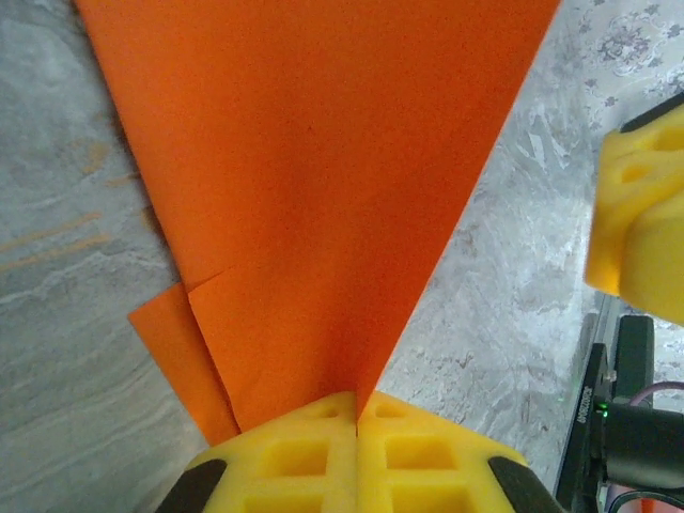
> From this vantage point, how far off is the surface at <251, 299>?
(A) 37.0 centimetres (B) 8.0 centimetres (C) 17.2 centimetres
(B)
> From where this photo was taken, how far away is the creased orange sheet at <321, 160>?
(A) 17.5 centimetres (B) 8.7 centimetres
(B)
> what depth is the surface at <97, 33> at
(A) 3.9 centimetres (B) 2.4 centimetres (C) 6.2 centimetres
(C)
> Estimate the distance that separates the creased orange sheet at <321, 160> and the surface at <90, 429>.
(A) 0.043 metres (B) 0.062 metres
(B)
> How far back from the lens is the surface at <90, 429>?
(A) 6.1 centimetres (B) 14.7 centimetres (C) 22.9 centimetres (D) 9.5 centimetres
(A)
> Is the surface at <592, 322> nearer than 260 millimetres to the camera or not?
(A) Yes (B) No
(B)
